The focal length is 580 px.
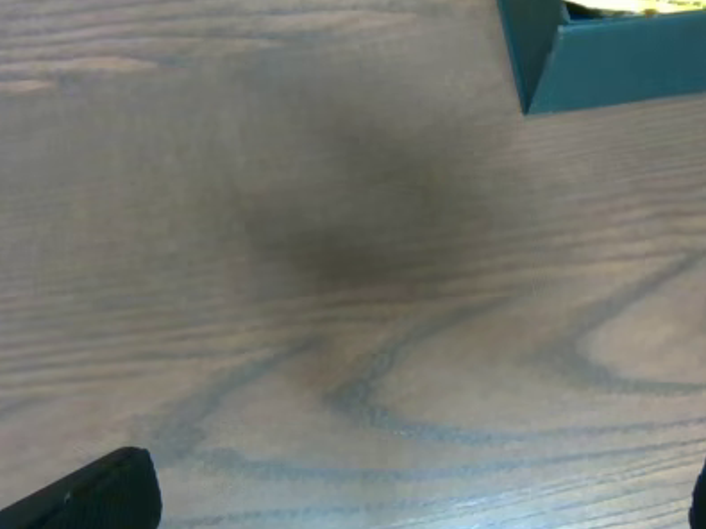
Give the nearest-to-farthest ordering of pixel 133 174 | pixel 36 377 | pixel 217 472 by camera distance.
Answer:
pixel 217 472
pixel 36 377
pixel 133 174

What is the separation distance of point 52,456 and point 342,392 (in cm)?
14.6

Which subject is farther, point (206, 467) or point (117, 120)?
point (117, 120)

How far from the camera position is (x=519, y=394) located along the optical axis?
0.289 metres

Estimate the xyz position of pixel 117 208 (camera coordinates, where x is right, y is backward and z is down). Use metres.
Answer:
(-0.128, -0.337, -0.031)

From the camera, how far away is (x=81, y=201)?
1.114 ft

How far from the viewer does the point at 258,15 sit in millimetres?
365

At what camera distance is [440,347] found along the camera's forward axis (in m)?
0.299

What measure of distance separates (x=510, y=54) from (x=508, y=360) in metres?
0.184

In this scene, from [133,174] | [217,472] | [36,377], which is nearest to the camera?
[217,472]

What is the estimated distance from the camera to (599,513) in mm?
269

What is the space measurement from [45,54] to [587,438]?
0.378 metres

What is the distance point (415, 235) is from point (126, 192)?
162 mm

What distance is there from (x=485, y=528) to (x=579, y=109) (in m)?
0.237

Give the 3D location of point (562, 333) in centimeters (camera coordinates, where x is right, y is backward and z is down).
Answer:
(11.0, -29.5, 3.6)

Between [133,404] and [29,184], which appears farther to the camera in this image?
[29,184]

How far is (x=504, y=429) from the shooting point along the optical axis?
284 millimetres

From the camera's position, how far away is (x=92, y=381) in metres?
0.311

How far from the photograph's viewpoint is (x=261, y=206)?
32.9 centimetres

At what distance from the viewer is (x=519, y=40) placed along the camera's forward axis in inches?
12.63

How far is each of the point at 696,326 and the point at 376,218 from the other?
0.596 feet

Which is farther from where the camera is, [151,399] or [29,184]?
[29,184]

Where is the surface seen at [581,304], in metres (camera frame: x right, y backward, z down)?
(0.122, -0.298, 0.021)
